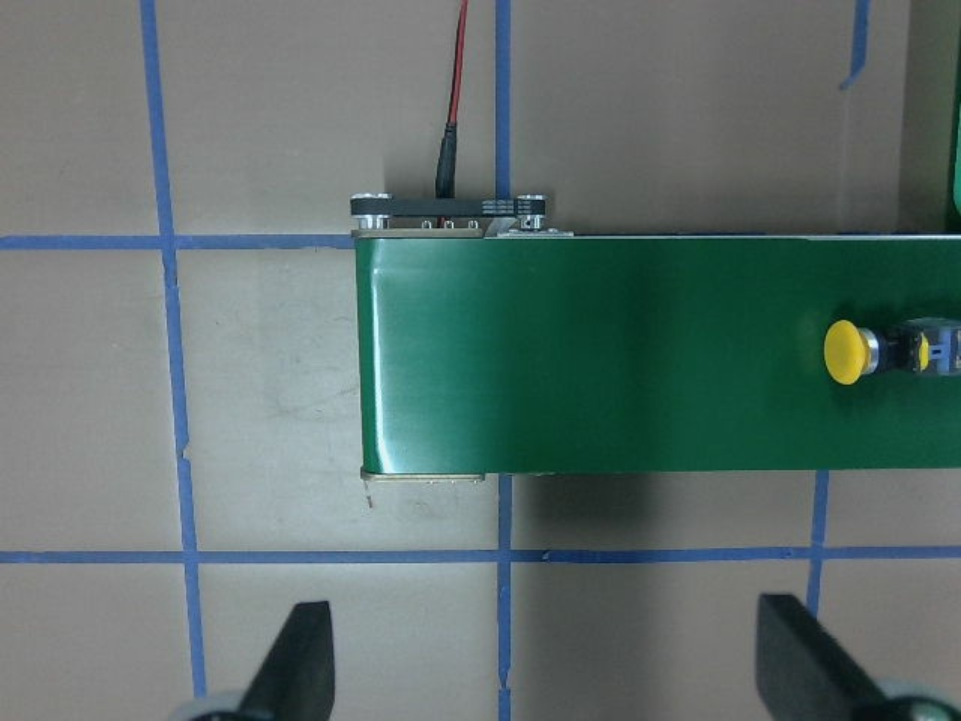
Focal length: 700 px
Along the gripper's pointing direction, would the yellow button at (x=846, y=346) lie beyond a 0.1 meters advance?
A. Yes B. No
A.
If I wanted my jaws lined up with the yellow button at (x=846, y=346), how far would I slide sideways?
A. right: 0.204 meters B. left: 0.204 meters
A.
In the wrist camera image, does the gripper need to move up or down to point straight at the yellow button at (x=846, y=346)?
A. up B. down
A.
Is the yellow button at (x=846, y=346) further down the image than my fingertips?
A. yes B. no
B.
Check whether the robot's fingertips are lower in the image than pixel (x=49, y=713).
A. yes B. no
B.
